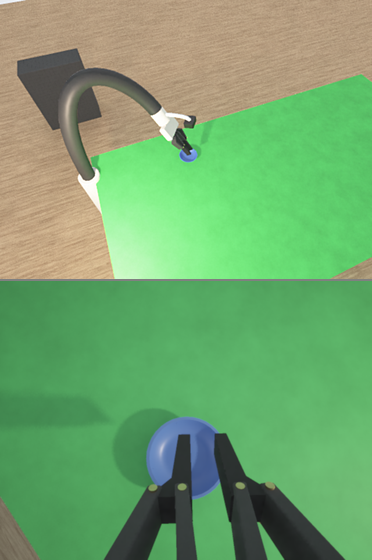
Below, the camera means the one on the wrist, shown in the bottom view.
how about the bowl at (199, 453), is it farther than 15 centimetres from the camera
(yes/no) Yes
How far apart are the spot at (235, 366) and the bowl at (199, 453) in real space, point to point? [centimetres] 11.7 centimetres
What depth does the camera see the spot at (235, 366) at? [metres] 0.230 metres
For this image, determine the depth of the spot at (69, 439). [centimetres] 19.7 centimetres
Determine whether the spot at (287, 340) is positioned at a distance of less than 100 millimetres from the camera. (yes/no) No
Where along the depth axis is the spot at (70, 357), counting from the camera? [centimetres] 21.2 centimetres
